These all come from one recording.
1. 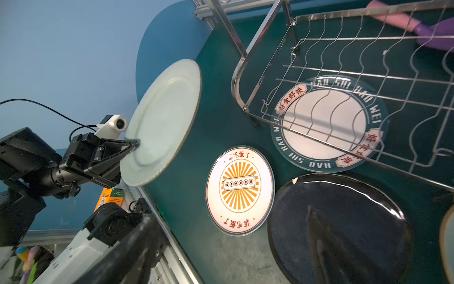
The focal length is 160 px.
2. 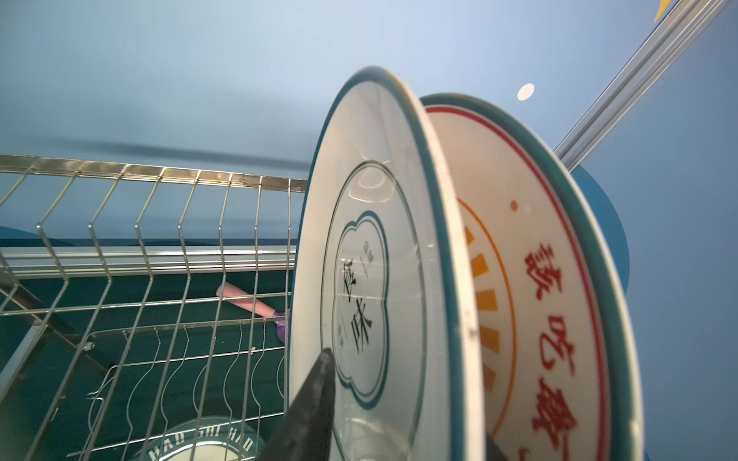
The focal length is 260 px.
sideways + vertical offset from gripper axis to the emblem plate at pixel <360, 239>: 0.4 cm to the left / 1.1 cm up.
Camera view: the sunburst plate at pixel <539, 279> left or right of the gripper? Right.
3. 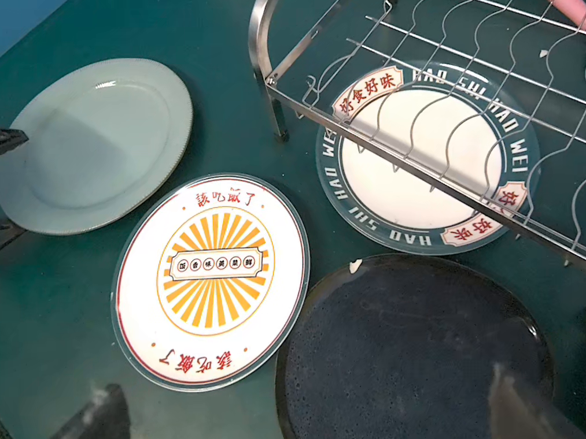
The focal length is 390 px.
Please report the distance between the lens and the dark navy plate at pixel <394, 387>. 29.3 cm.
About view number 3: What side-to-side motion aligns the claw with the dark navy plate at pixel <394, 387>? 7.4 cm to the right.
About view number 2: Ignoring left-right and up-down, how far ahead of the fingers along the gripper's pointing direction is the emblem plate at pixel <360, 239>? 5.8 cm.
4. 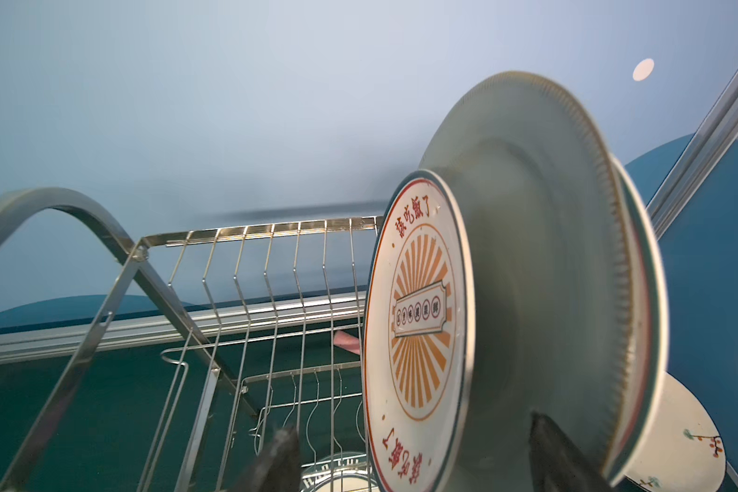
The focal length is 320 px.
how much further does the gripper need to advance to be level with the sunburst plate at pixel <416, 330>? 7.6 cm.
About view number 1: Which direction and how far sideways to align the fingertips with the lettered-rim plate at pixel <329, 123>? 20.5 cm to the right.
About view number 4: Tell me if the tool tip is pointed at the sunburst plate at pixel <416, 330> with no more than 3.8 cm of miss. Yes.
